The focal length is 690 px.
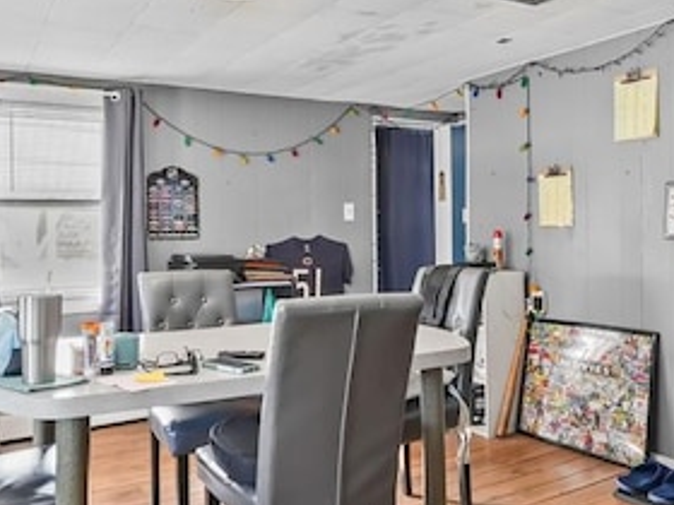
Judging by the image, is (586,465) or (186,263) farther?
(186,263)

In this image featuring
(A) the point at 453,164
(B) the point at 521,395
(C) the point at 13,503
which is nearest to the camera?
(C) the point at 13,503

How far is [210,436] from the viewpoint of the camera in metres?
2.34

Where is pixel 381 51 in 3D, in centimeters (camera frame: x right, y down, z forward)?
(25, -113, 380)

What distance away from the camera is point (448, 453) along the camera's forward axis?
12.8 ft

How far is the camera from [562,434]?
12.3ft

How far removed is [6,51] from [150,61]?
29.2 inches

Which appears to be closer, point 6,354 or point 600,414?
point 6,354

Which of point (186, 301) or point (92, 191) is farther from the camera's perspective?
point (92, 191)

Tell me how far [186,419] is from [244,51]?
2.06 m

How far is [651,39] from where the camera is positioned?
333 cm

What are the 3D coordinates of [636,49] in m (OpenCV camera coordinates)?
(1.52, -1.03, 3.40)

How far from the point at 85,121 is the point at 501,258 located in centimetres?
278

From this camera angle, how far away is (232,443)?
7.17 ft

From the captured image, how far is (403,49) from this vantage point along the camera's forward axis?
12.3 feet

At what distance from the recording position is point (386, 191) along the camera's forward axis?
559cm

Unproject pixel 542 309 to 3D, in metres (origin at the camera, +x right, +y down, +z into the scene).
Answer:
(1.23, 0.33, 4.08)

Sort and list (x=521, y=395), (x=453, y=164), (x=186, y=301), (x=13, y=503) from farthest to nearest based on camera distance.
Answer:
(x=453, y=164), (x=521, y=395), (x=186, y=301), (x=13, y=503)

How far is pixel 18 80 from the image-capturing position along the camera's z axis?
13.9 ft

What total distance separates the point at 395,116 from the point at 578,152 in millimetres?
2091

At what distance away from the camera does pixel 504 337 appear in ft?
13.3

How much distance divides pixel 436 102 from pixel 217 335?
10.6 feet

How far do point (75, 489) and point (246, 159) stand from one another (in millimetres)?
3381
